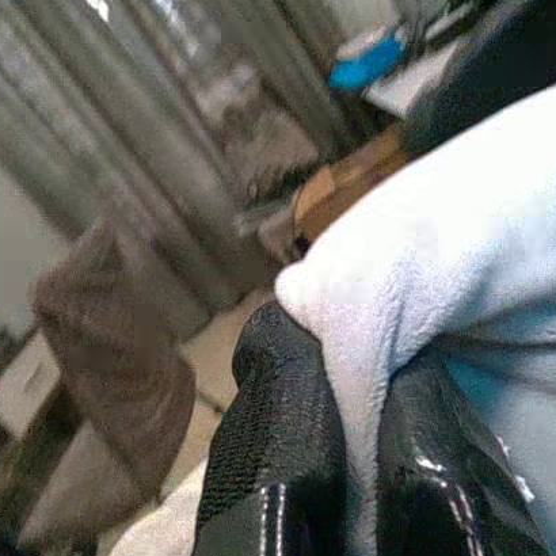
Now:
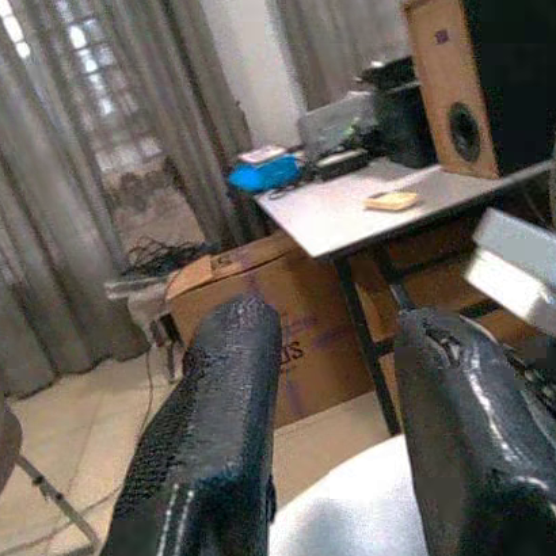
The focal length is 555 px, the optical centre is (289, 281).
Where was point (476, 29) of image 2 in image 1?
out of view
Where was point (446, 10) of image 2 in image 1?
out of view
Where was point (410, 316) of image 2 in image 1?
on the gripper
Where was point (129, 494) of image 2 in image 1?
on the gripper
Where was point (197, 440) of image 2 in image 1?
on the gripper
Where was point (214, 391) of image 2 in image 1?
on the gripper
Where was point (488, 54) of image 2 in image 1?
out of view
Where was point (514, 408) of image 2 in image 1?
on the gripper
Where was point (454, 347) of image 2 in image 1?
on the gripper
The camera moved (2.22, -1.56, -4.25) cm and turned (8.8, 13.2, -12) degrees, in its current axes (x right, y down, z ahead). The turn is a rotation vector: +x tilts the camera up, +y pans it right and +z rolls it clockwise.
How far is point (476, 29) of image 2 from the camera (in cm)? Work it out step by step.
Same point in image 1: out of view, so can't triangulate
Estimated depth ≈ 86.9 cm
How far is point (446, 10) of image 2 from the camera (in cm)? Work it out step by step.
Same point in image 1: out of view, so can't triangulate
Estimated depth ≈ 89.9 cm
